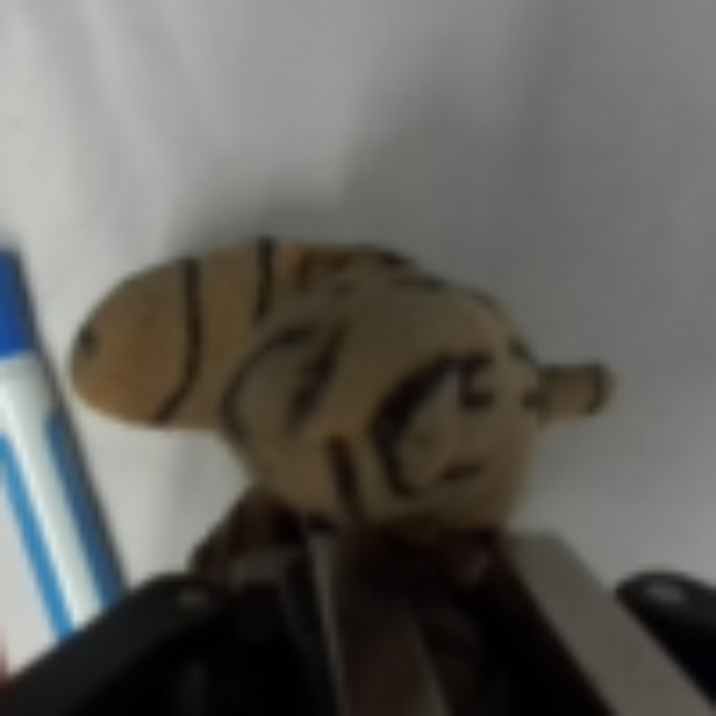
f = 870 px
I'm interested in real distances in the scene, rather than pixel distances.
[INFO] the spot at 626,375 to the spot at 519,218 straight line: 4.3 centimeters
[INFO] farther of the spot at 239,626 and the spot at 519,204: The spot at 519,204
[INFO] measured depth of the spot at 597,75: 19.9 centimeters
